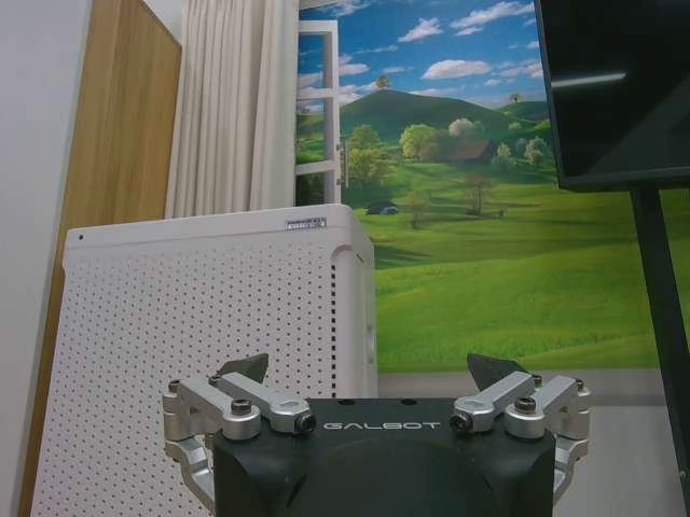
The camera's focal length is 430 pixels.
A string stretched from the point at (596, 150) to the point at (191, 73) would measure 45 inches.
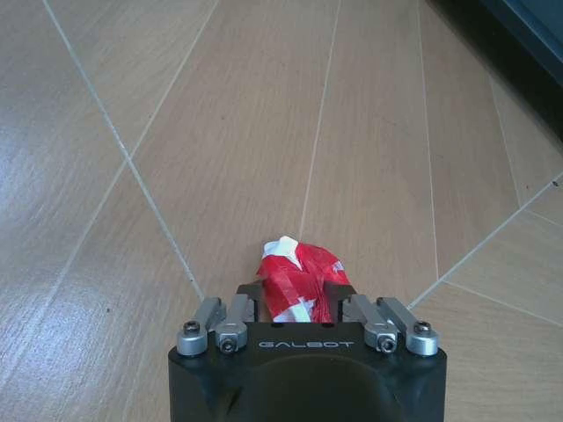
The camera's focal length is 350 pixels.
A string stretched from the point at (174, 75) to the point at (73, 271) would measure 7 inches.
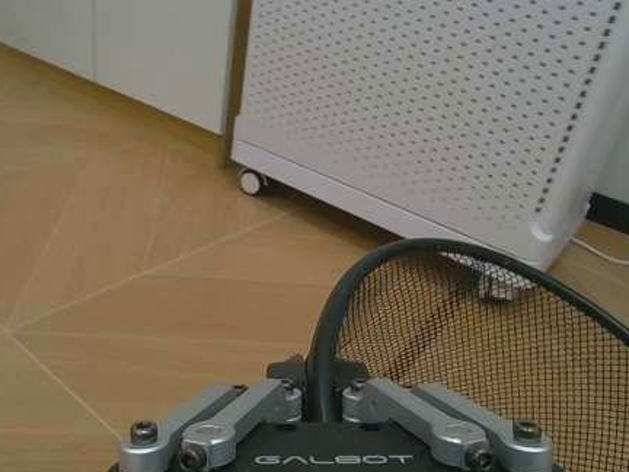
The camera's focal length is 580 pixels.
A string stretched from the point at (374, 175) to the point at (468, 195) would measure 6 inches.
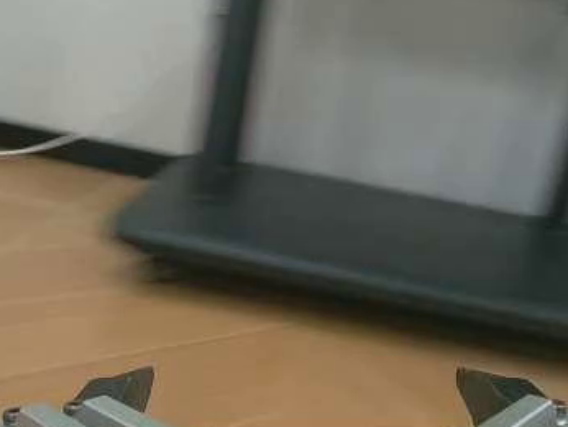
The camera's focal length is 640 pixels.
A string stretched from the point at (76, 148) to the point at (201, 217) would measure 21 inches.
